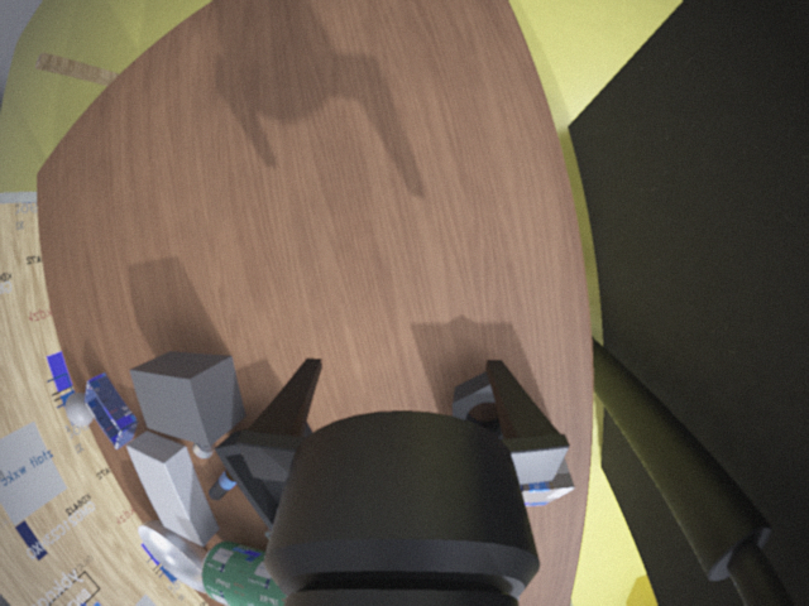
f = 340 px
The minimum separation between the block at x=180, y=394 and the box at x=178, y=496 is 2 in.
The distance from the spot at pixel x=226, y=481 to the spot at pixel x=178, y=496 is 3 in.
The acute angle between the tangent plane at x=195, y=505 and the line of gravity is 0°.
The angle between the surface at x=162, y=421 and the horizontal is 0°.
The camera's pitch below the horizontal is 74°.
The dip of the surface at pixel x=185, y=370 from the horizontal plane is 90°.
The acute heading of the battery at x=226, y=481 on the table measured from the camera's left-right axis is 47°.
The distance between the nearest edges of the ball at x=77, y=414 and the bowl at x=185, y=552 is 6 in.
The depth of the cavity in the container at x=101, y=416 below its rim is 1 in.
